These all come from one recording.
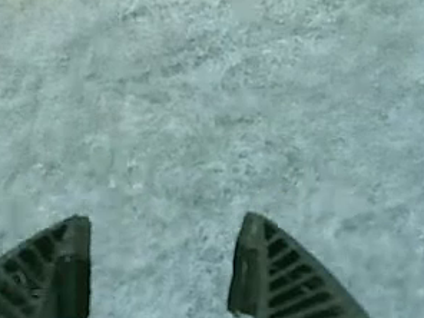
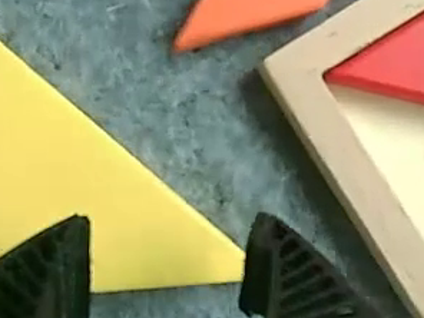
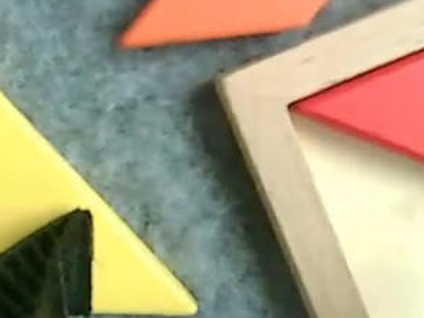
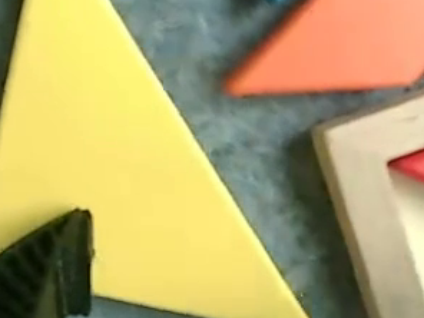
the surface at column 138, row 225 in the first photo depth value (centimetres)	18.4
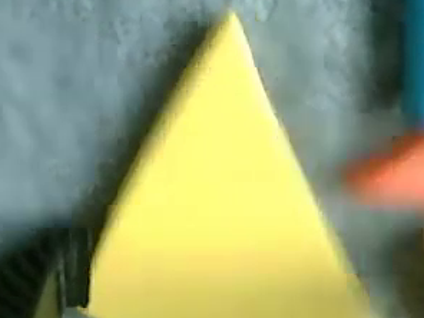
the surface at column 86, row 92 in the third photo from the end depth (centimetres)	11.8
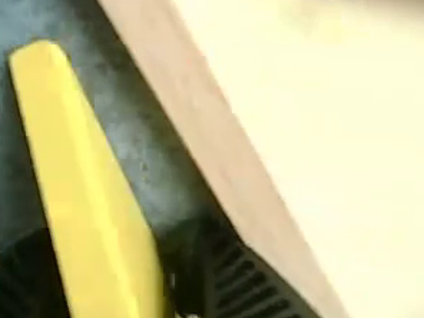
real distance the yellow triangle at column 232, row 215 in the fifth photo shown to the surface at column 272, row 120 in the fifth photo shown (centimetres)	1.7
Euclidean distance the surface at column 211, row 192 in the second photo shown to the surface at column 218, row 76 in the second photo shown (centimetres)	2.7
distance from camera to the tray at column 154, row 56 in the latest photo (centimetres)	8.7
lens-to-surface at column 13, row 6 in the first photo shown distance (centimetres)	19.9
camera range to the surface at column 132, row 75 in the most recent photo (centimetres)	9.6
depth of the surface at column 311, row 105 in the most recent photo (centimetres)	10.0
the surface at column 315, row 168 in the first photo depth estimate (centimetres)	18.9
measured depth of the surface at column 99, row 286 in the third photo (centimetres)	12.3
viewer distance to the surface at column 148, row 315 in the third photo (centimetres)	12.8
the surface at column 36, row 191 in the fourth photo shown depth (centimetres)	12.0
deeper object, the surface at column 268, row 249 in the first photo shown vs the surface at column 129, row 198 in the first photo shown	surface at column 129, row 198 in the first photo shown
